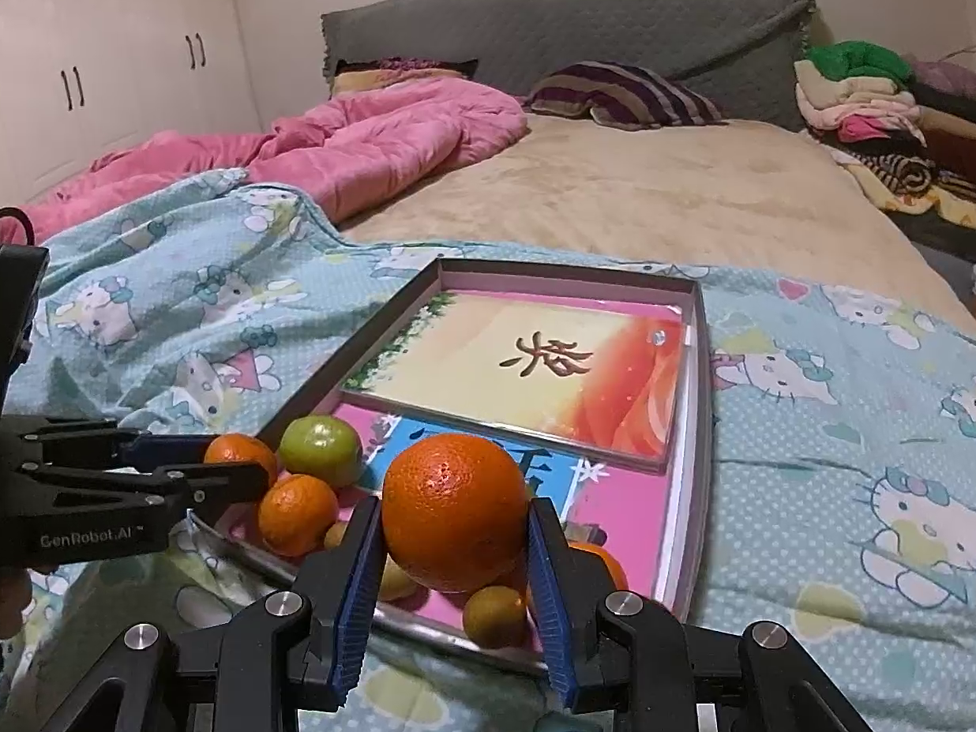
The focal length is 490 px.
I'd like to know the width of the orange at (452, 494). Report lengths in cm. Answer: 3.4 centimeters
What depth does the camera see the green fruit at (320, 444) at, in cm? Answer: Maybe 23.9 centimeters.
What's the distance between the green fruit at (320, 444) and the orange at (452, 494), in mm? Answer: Approximately 151 millimeters.
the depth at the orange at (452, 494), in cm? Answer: About 10.5 centimeters from the camera.
